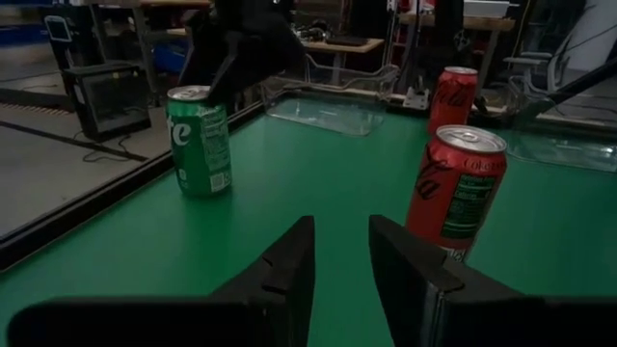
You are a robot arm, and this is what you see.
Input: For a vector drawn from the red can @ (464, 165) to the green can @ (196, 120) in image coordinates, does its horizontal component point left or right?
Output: Left
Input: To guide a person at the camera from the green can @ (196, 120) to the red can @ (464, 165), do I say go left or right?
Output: Right
